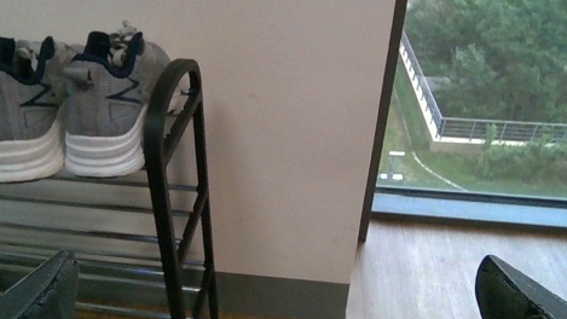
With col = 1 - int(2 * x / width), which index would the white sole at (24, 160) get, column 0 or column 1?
Column 1.
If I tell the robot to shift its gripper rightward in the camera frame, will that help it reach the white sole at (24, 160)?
No.
